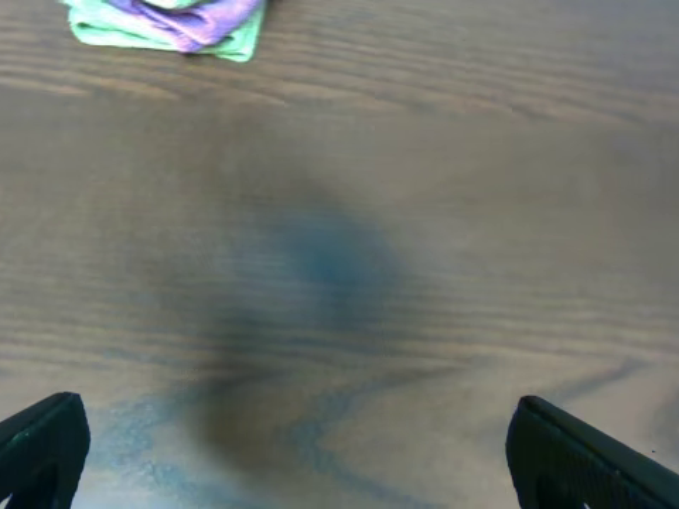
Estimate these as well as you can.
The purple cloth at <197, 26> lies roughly 10.4 in from the fingertips.
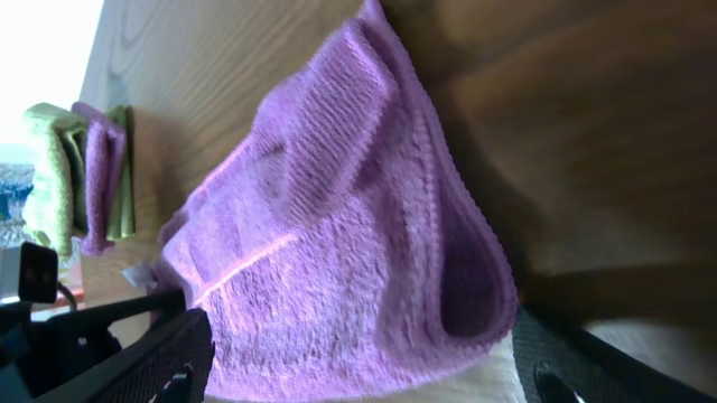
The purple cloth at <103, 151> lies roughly 15.2 in from the fingertips.
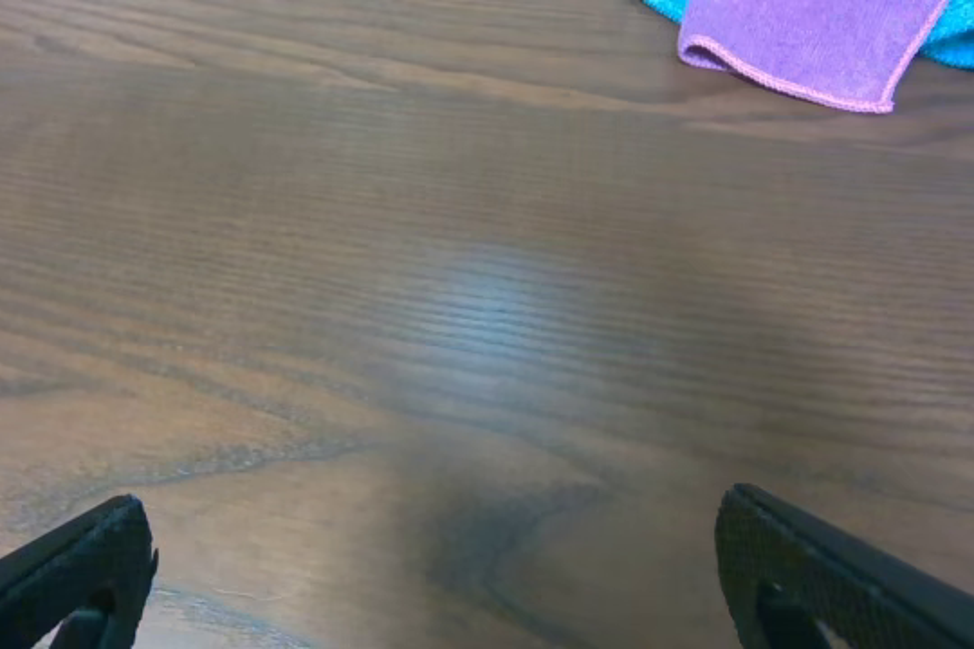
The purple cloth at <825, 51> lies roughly 12.4 in from the fingertips.
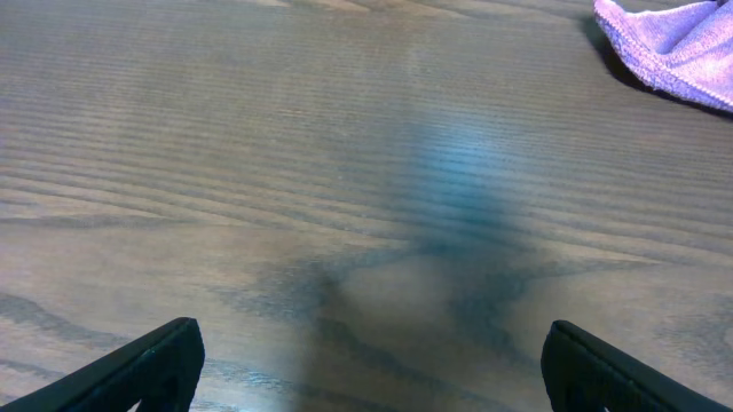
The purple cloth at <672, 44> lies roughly 11.7 in from the fingertips.
